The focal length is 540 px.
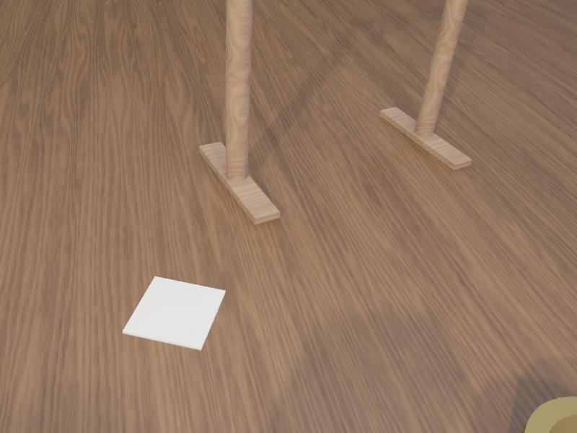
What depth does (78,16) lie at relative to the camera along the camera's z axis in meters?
1.047

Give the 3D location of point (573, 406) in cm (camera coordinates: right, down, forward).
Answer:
(19.3, 12.9, 36.8)

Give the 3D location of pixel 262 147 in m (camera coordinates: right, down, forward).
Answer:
(-0.033, -0.090, 0.705)

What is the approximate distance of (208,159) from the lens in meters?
0.658

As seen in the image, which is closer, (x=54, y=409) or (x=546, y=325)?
(x=54, y=409)

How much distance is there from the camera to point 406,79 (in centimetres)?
91.9

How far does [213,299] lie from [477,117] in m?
0.539

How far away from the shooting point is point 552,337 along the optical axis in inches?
18.92

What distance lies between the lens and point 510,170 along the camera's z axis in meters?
0.705

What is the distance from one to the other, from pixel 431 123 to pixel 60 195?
470 mm

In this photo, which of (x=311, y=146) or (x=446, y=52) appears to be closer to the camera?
(x=446, y=52)

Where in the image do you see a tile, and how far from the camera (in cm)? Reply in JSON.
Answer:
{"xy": [175, 312], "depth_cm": 46.8}

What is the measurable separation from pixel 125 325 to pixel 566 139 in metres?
0.665

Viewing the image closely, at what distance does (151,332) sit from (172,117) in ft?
1.259

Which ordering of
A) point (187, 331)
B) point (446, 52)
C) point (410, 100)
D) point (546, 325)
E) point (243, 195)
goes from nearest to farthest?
point (187, 331), point (546, 325), point (243, 195), point (446, 52), point (410, 100)

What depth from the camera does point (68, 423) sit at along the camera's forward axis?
0.383 metres

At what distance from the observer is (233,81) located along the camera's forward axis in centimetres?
54.5

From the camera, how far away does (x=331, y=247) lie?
55.6cm
